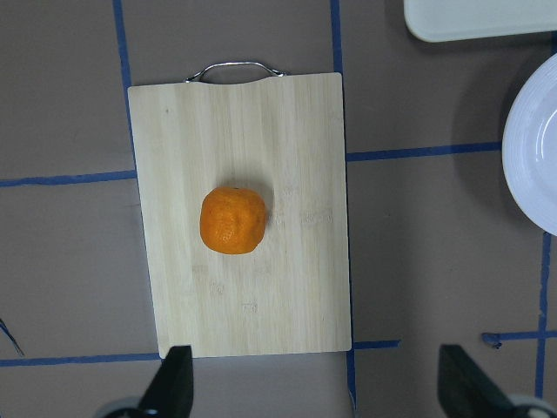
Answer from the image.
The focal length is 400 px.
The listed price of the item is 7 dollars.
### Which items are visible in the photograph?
An orange object, a wooden board with a metal handle, a white round plate, a white tray-like item, blue strips and dark gripper parts are visible.

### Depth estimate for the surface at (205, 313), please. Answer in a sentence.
From where the picture was taken, the surface at (205, 313) is about 0.497 meters away.

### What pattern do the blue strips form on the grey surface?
A grid of lines

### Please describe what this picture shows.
A round orange object rests on a light wooden board, which lies on a grey surface marked with blue lines, with white dishware at the right.

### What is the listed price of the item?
The listed price is 7 dollars.

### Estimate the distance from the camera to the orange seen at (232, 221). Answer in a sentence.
From the viewpoint of this photo, the orange seen at (232, 221) is 0.410 meters away.

